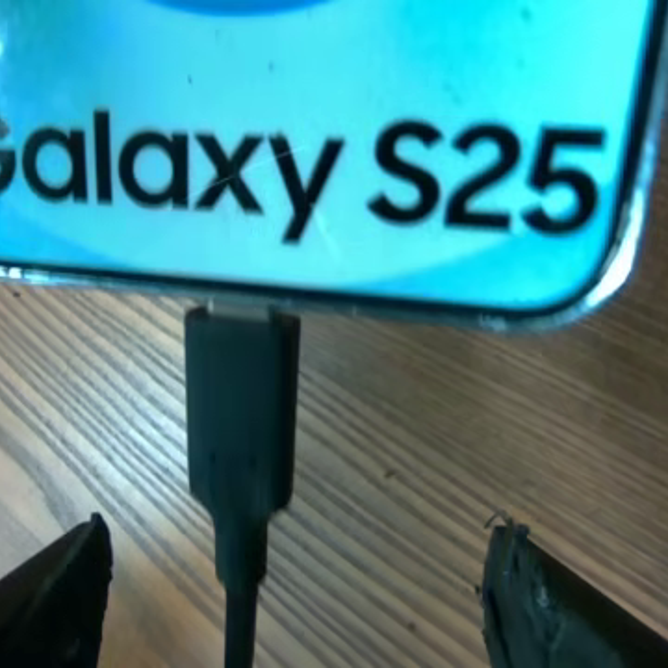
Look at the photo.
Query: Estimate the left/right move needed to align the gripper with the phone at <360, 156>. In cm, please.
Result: Right by 0.6 cm
